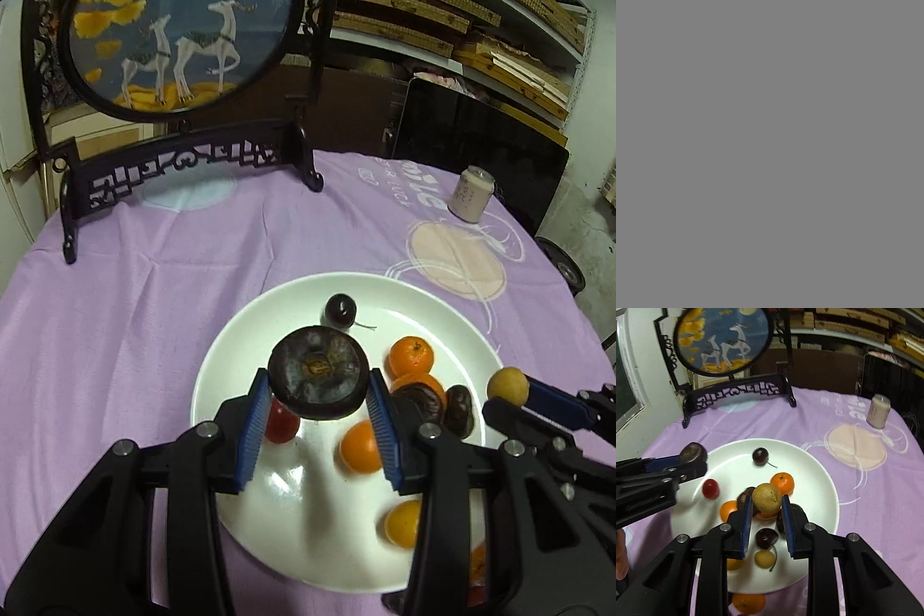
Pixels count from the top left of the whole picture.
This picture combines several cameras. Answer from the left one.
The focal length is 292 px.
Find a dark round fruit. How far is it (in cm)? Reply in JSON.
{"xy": [317, 378], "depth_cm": 10.8}
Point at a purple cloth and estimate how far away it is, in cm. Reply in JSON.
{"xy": [105, 332], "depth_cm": 22.0}
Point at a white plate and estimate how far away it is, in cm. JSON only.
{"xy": [241, 350], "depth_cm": 20.8}
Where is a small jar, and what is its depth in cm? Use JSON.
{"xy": [469, 192], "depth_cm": 41.6}
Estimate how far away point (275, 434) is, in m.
0.17
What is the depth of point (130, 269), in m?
0.26
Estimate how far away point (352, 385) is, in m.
0.11
